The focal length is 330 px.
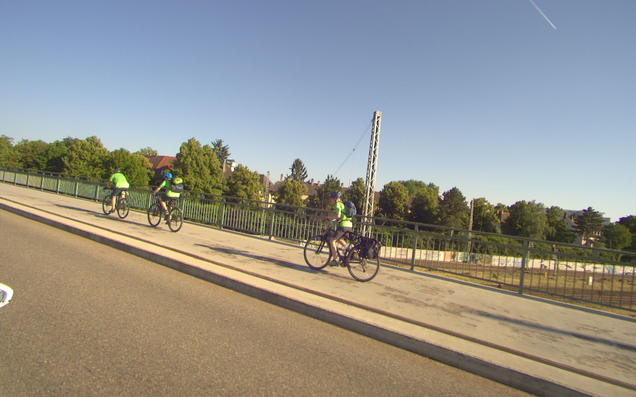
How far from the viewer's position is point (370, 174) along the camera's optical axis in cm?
2018

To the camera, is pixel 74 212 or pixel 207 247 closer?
pixel 207 247

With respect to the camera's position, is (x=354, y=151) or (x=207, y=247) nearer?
(x=207, y=247)

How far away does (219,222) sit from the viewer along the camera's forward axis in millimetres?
12350

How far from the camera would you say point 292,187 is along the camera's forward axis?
255ft

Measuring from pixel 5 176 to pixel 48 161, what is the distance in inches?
2414

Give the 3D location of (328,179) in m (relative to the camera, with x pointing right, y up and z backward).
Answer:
(1.80, 5.66, -68.27)

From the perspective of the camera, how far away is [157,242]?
25.3ft

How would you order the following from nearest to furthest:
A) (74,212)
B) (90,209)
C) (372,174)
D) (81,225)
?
(81,225), (74,212), (90,209), (372,174)

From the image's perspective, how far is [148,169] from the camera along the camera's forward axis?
235ft

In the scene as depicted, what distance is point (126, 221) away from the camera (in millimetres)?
10878

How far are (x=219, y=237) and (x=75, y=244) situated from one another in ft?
12.2

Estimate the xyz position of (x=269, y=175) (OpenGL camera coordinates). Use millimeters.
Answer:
(-9395, 5857, -61372)

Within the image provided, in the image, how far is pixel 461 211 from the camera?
3105 inches

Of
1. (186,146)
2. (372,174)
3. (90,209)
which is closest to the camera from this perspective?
(90,209)

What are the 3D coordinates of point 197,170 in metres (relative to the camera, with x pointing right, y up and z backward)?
(-25.74, 7.45, -69.28)

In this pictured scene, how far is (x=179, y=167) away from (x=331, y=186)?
32.2m

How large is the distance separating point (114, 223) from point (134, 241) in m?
3.25

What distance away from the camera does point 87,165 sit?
57676 mm

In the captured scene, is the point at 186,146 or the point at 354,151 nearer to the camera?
the point at 354,151

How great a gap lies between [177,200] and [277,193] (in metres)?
68.9

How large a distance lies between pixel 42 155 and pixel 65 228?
281 ft

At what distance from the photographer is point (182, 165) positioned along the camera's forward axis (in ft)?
230
